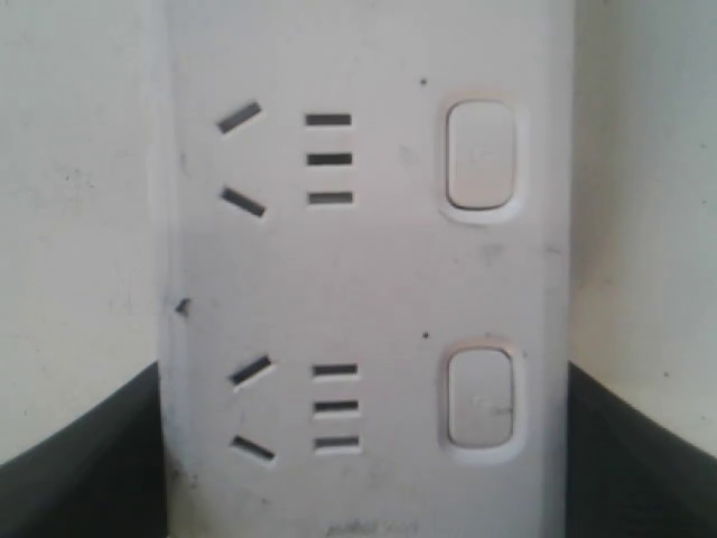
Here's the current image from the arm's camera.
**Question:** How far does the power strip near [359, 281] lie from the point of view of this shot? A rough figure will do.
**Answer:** About 78mm

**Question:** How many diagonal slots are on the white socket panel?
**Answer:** Four

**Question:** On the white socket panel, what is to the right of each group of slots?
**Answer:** A rounded rectangular switch

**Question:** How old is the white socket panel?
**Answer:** I can't tell its age from the photo.

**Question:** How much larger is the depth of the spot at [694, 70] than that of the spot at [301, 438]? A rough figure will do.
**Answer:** About 41mm

